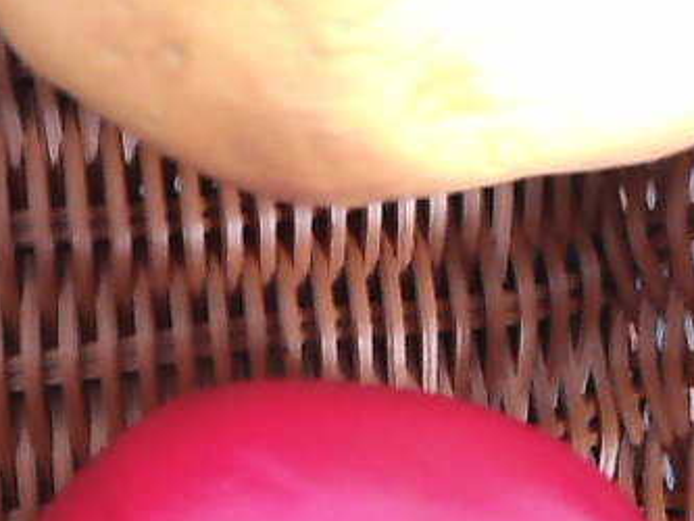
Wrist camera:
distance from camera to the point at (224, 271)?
140 mm.

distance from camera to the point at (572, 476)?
88 mm.

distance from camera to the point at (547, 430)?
150 mm.

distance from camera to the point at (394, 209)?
145 mm.

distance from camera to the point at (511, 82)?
90 mm.

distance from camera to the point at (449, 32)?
85 mm.

